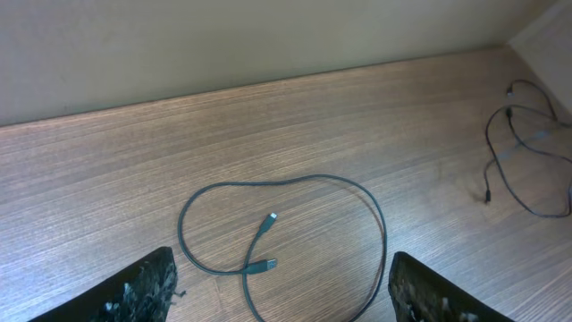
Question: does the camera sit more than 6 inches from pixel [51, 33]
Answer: Yep

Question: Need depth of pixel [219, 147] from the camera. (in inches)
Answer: 17.6 inches

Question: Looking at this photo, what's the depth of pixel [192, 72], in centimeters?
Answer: 44.8 centimeters

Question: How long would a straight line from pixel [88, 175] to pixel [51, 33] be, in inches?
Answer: 6.8 inches

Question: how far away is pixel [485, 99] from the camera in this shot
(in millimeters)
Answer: 682 millimeters

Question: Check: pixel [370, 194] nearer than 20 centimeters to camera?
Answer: Nope

